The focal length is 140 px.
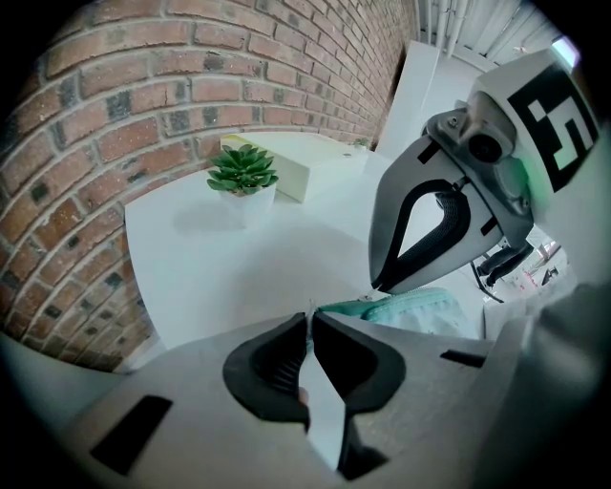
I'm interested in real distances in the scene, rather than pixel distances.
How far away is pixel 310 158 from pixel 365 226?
5.38 inches

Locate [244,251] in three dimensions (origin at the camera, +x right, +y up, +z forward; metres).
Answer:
(-0.065, -0.009, 0.144)

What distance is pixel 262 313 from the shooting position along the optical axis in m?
0.11

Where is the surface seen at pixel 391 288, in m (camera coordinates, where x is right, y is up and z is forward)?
(0.068, -0.037, 0.104)

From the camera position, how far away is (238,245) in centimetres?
14.7

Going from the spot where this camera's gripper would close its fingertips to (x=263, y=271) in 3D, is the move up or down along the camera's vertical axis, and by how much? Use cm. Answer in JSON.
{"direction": "up", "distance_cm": 2.7}

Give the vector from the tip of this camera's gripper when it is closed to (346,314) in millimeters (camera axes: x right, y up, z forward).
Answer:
(25, -8, 6)

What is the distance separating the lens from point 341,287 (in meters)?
0.14

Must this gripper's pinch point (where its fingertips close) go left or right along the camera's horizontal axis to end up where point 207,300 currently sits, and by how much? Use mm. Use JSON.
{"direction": "left", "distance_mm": 92}

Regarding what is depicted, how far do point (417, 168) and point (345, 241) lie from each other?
117mm

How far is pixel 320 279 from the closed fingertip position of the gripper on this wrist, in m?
0.03

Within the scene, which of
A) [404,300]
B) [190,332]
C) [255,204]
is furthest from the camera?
[255,204]

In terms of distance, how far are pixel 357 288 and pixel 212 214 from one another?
20.1 centimetres

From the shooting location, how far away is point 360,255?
0.17 meters

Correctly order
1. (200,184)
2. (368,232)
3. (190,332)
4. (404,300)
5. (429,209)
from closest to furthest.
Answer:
(190,332), (404,300), (368,232), (200,184), (429,209)

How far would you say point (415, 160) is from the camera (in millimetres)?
73

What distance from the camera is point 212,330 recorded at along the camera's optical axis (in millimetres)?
88

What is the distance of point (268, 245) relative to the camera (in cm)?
15.4

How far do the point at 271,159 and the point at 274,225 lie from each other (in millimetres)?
78

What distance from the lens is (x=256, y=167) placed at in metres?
0.13

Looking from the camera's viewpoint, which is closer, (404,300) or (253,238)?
(404,300)

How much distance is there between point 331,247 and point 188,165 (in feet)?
1.10

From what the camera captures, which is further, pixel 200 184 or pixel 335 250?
pixel 200 184

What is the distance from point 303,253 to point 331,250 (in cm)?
3.4

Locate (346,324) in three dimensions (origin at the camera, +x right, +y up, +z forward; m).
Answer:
(0.025, -0.053, 0.085)

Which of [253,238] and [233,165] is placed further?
[253,238]

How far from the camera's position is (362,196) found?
28.1 centimetres
